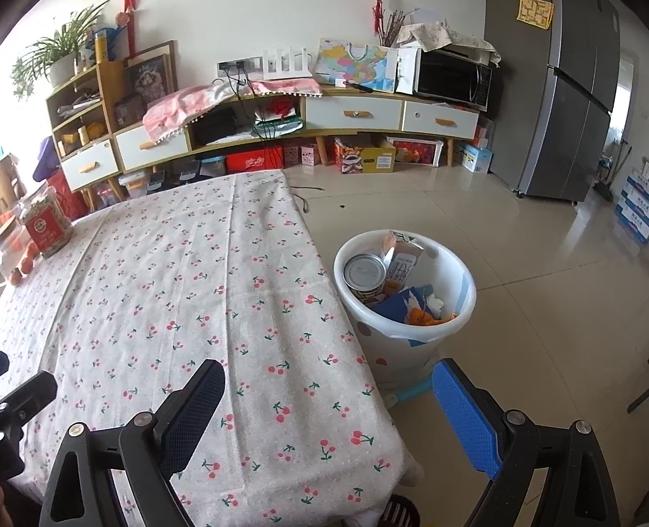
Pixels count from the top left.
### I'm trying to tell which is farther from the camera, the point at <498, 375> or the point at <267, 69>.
The point at <267, 69> sits farther back.

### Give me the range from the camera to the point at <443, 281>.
Somewhere near 386 mm.

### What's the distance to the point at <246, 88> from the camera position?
The depth is 1002 mm.

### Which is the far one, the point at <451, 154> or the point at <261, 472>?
Probably the point at <451, 154>.

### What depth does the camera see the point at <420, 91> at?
I'd estimate 1069 mm.

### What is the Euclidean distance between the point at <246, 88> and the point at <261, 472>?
Looks like 1300 mm.

